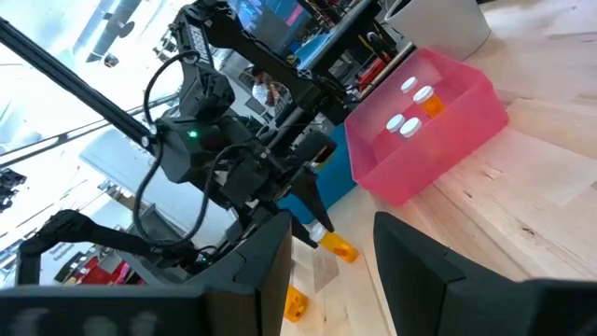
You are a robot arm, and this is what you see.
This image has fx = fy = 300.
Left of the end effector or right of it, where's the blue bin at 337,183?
That's right.
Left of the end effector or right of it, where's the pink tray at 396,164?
That's right.
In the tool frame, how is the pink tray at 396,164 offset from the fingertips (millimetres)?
You'd move 109 mm right, 70 mm down and 251 mm forward.
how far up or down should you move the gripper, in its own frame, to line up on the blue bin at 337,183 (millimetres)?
In the gripper's own frame, the vertical correction needed to align with the blue bin at 337,183 is 159 mm down.
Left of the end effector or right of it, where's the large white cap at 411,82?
That's right.
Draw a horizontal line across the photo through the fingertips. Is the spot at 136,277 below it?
Yes.
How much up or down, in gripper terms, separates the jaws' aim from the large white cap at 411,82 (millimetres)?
Move 17 mm up.
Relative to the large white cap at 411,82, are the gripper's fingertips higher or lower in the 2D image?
The gripper's fingertips are lower in the 2D image.
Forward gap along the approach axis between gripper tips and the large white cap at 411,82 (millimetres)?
I'd say 394 mm.
